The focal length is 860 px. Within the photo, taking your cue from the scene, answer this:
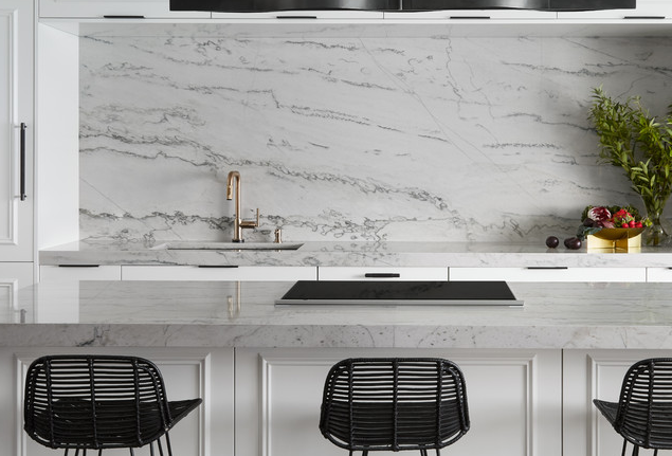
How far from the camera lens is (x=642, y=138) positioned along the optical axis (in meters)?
4.22

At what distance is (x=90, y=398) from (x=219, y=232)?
2461 mm

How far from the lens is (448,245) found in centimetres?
444

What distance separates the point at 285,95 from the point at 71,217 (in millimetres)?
1284

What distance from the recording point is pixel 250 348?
101 inches

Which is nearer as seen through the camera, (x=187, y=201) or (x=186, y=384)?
(x=186, y=384)

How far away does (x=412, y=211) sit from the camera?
15.2 ft

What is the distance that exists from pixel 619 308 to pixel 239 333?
3.69 feet

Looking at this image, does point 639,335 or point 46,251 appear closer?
point 639,335

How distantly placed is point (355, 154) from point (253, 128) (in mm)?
563

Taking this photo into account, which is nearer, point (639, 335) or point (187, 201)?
point (639, 335)

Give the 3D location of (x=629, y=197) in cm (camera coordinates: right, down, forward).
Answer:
(158, -16, 453)

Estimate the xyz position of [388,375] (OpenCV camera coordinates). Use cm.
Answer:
(14, 37, 219)

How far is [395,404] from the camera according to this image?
7.09 feet

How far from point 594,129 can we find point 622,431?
8.54ft

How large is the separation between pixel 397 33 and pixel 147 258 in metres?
1.67

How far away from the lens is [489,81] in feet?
14.9

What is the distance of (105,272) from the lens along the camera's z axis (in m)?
4.09

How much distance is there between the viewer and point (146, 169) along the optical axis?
4.71 metres

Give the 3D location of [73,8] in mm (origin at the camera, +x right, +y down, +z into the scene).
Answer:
(-1220, -1023, 4088)

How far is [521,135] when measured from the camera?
456 cm
